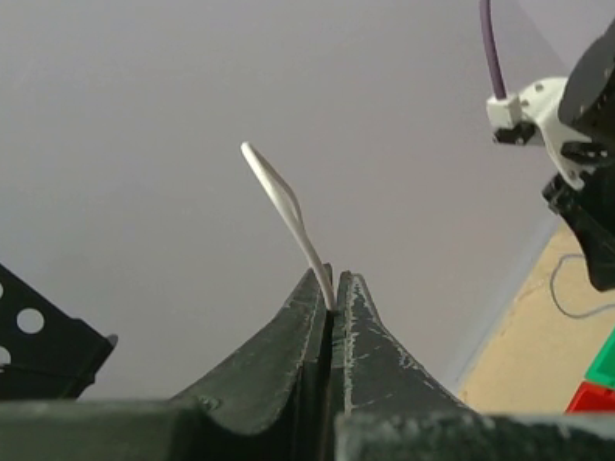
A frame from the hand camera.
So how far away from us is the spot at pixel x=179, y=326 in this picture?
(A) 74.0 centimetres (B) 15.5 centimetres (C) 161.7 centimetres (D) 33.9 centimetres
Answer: (A)
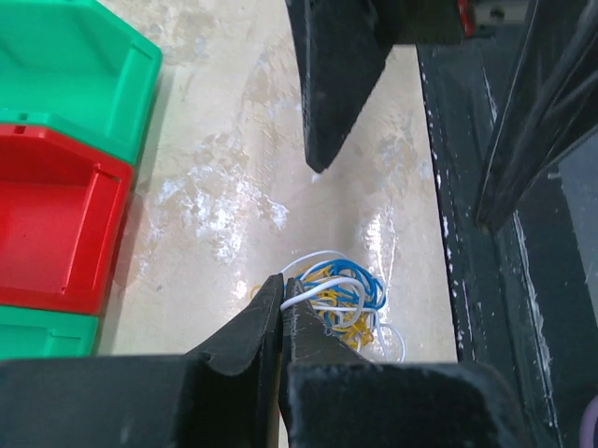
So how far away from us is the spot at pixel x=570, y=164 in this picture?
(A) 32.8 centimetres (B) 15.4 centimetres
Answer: (A)
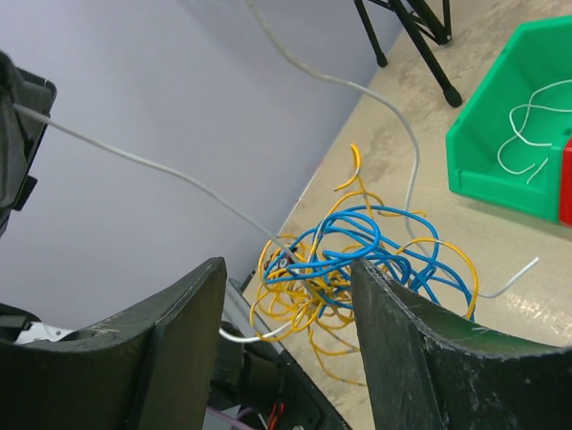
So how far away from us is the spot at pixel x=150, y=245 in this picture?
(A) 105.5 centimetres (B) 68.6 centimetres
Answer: (B)
